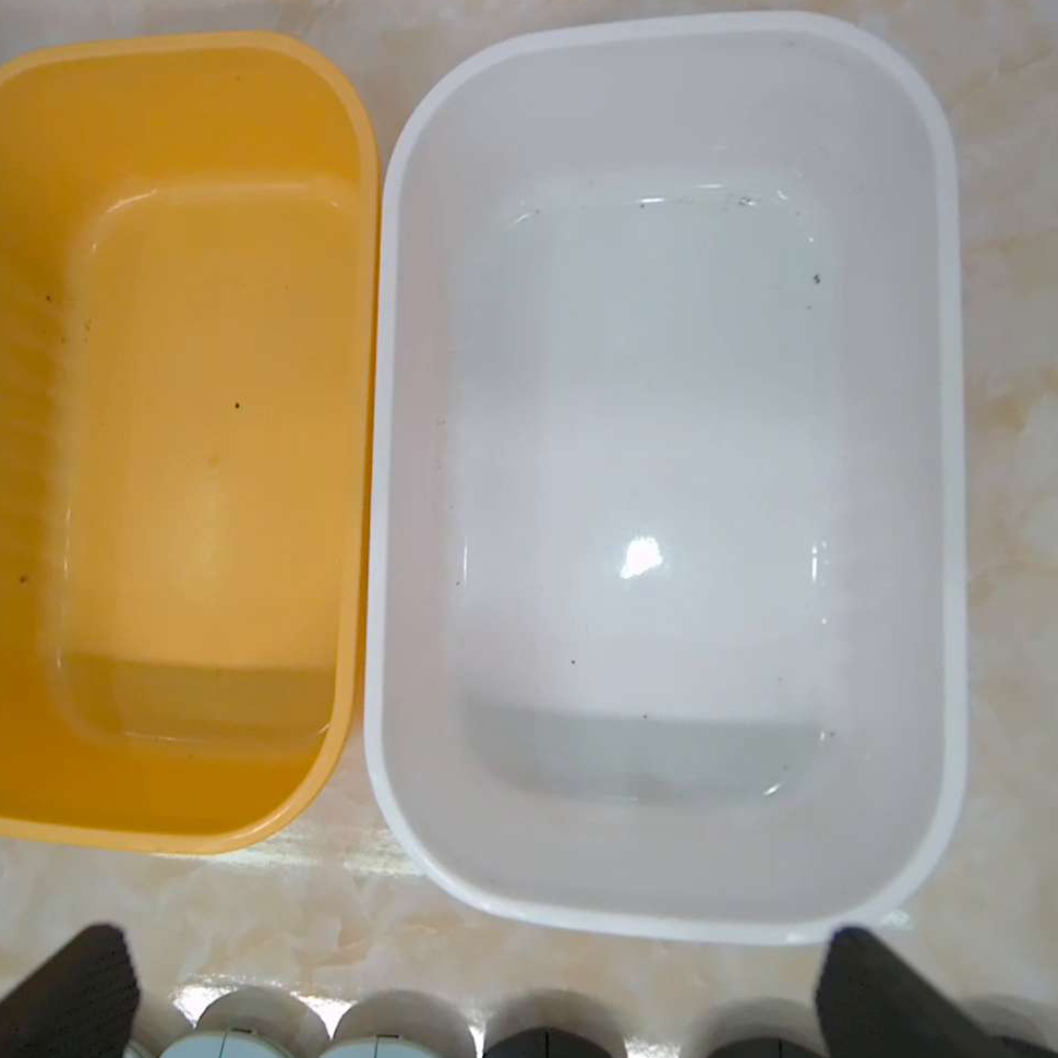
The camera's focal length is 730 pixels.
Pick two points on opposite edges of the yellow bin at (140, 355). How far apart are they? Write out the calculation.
Real size ≈ 24.2 cm
Edge pixels: (107, 846), (162, 39)
Apparent size = √((162 - 107)² + (846 - 39)²) = 809 px
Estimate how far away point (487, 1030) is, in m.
0.268
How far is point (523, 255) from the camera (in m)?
0.280
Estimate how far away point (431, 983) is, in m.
0.272
